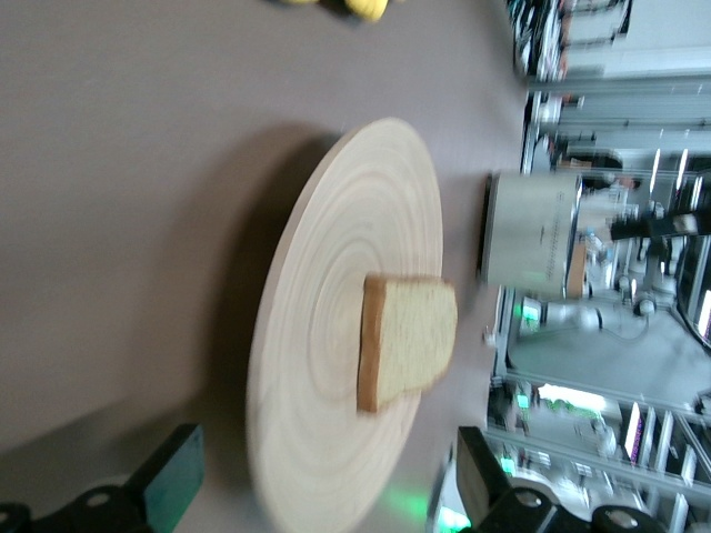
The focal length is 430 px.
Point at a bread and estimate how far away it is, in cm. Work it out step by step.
Position in the image: (408, 330)
Opposite edges: (404, 392), (412, 278)
Apparent span = √((412 − 404)² + (392 − 278)²) = 114 px
Real span ≈ 10.3 cm
Depth = focal length × real span ÷ apparent span = 430 × 10.3 ÷ 114 = 38.9 cm
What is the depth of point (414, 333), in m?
0.39
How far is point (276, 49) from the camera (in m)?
0.23
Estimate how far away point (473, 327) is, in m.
0.96
